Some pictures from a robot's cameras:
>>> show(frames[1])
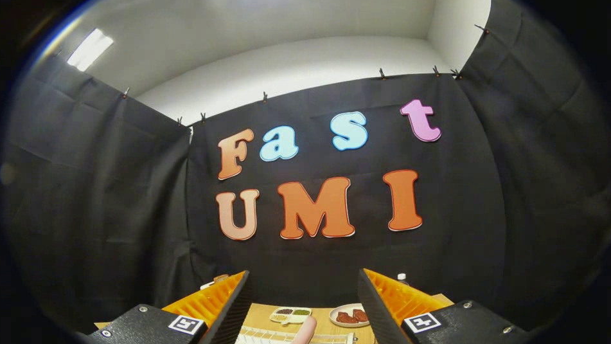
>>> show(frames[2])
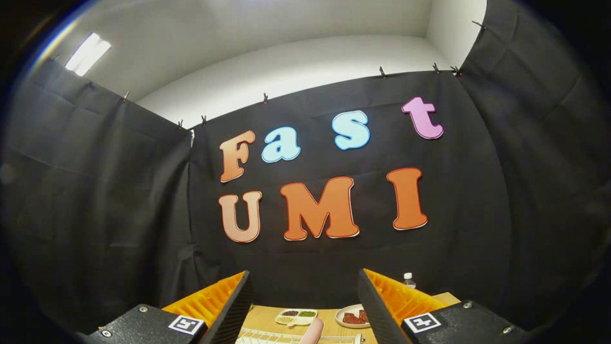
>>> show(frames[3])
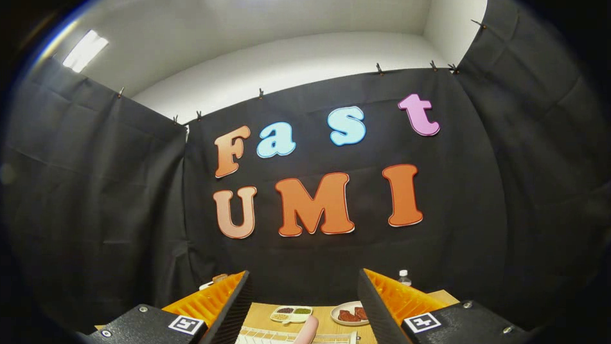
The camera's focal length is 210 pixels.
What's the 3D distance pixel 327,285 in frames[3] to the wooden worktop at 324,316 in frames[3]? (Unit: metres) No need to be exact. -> Around 0.18 m, point to point.
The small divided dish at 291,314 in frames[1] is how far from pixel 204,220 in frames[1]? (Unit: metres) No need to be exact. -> Just about 0.75 m.
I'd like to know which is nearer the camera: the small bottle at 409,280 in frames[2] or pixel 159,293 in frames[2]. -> The nearer one is the small bottle at 409,280 in frames[2].
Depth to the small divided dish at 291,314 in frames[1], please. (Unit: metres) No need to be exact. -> Roughly 0.67 m from the viewpoint.
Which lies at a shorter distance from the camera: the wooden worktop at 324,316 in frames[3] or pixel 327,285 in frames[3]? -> The wooden worktop at 324,316 in frames[3] is closest.
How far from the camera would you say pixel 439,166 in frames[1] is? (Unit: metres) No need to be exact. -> Roughly 0.86 m from the viewpoint.
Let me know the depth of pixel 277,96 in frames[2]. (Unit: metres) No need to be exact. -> 1.31 m from the camera.
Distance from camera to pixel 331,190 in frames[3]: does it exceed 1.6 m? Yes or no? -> No
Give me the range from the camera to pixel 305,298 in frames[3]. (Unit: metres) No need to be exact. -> Pixel 305,298 in frames[3] sits about 0.81 m away.
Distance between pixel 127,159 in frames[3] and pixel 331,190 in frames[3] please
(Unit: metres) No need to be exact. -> Just about 1.11 m.
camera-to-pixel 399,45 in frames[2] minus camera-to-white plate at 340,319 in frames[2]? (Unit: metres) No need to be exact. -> My estimate is 1.01 m.
